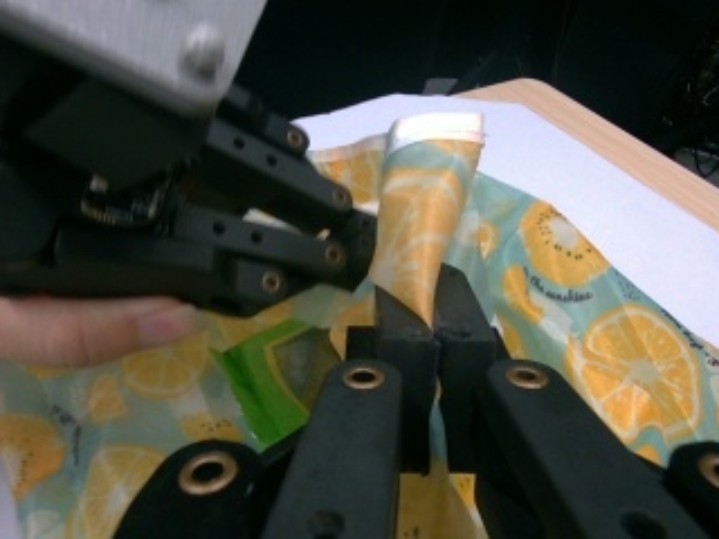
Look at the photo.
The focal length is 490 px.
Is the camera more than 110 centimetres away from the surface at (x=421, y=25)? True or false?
True.
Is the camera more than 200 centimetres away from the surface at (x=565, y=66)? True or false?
False.
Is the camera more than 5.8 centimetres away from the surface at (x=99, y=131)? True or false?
True.
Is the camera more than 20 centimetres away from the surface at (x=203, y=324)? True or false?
False.
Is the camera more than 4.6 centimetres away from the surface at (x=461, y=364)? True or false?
True.
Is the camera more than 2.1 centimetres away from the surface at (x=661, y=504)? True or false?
True.
